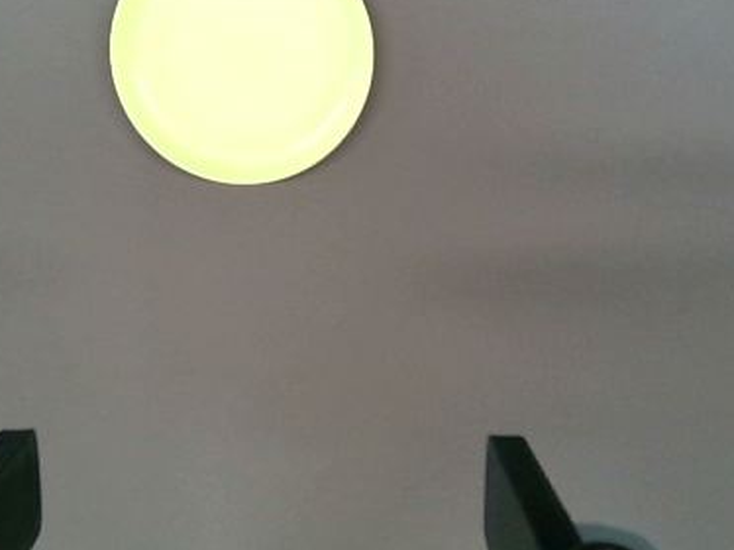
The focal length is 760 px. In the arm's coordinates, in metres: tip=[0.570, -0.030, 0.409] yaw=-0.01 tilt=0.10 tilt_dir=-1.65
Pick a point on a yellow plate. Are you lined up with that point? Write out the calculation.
Yellow plate: pixel (240, 52)
Spot straight below the gripper: (304, 143)
Gap right in the picture: about -0.045 m
Gap up in the picture: about 0.067 m
Picture right, in the arm's axes = (cos(yaw), sin(yaw)) = (cos(-0.01), sin(-0.01)) = (1.000, -0.010)
Picture up, in the arm's axes = (-sin(yaw), cos(yaw)) = (0.010, 1.000)
Move = gap right * picture right + gap up * picture up = -0.045 * (1.000, -0.010) + 0.067 * (0.010, 1.000) = (-0.044, 0.067) m
Target = tip + move = (0.570, -0.030) + (-0.044, 0.067) = (0.526, 0.037) m
Distance to move = sqrt((-0.044)^2 + 0.067^2) = 0.080 m
Lined up (within 0.02 m)? 0.080 >= 0.02, so no
